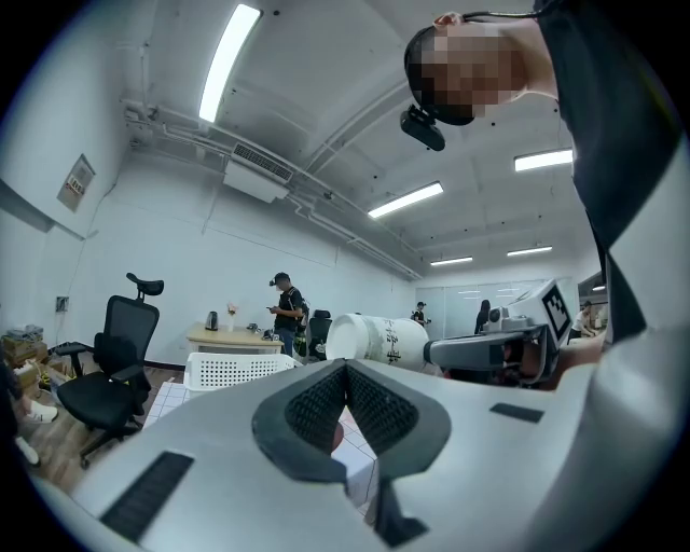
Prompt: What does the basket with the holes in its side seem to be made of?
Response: Plastic

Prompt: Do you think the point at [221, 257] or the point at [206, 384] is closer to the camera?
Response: the point at [206, 384]

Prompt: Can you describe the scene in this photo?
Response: A gripper's jaws are in the foreground, with a white perforated basket and a white cylindrical container with dark writing beyond them. Behind is a white-walled room with long ceiling lights, a black office chair, and a wooden table. Several people are around, including one leaning in close at the upper right with a device worn on the head.

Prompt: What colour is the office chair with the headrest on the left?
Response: Black

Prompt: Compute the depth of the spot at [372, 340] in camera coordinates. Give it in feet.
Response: around 0.4 feet

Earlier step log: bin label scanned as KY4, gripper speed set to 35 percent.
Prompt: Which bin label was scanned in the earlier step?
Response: The bin label scanned was KY4.

